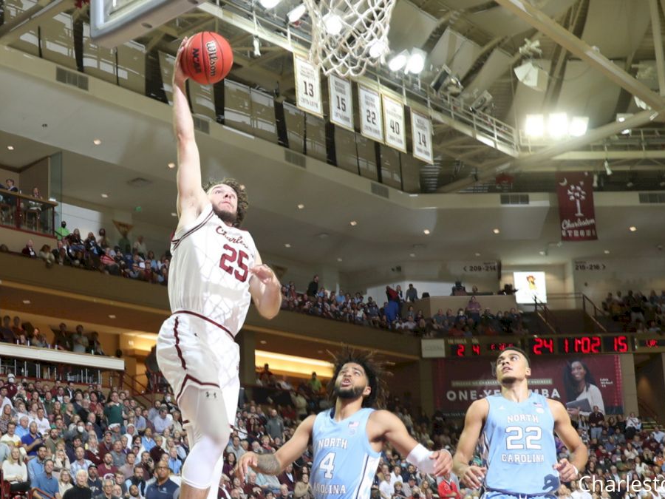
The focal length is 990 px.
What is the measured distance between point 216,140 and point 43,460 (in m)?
12.5

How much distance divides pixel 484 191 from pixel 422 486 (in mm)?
17326

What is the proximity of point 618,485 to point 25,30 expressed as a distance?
51.1 ft

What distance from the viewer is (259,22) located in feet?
72.7

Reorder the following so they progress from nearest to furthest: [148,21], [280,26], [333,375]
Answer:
1. [148,21]
2. [333,375]
3. [280,26]

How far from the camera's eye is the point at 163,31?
946 inches

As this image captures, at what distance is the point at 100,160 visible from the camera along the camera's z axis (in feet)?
85.4

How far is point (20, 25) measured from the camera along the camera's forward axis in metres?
20.7

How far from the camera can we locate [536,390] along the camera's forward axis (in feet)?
102

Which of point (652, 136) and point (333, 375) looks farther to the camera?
point (652, 136)

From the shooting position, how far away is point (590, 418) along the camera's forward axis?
1131 inches

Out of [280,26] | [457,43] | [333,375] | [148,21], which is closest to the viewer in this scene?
[148,21]

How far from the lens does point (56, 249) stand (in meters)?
23.9

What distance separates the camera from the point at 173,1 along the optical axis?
5.91 m

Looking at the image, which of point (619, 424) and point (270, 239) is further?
point (270, 239)

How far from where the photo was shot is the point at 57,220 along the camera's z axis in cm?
2423

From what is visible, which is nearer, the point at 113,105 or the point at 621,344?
the point at 113,105

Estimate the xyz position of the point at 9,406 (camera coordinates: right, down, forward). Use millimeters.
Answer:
(-5035, 2452, 15371)

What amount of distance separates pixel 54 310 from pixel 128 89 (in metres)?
6.24

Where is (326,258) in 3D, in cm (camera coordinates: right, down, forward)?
(-21, 33, 3703)

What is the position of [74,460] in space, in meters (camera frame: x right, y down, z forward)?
(-3.85, 3.16, 14.76)

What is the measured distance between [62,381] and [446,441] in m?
11.9

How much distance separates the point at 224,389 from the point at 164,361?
15.0 inches
